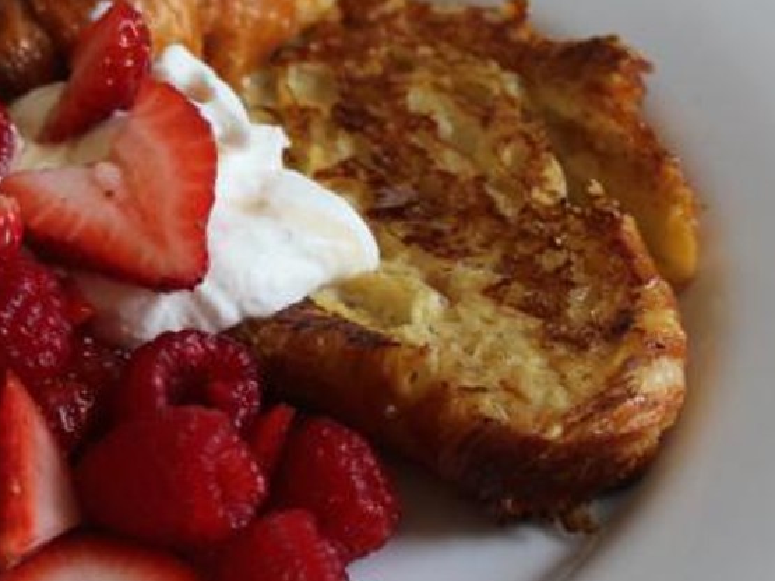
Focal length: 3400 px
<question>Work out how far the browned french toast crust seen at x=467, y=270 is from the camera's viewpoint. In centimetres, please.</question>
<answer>55.5 centimetres</answer>
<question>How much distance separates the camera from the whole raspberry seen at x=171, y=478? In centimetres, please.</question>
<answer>49.2 centimetres</answer>
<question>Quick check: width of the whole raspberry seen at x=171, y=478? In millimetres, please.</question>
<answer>20 millimetres</answer>
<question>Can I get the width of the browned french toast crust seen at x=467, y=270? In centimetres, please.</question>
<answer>7.4 centimetres</answer>
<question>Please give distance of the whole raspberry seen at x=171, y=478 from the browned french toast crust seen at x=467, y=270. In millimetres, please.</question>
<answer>84 millimetres</answer>
